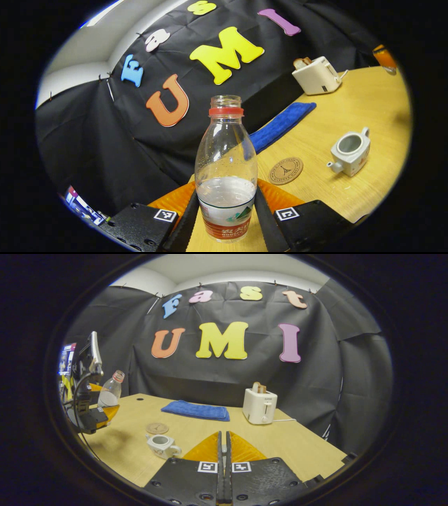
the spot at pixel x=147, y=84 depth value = 70.4 cm
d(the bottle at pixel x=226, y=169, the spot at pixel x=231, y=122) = 4.2 cm
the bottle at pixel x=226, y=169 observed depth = 9.0 cm
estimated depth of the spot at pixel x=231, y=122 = 9.9 cm
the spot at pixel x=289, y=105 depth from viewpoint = 58.8 cm
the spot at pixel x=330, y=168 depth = 16.0 cm
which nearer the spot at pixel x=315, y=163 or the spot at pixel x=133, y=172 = The spot at pixel x=315, y=163
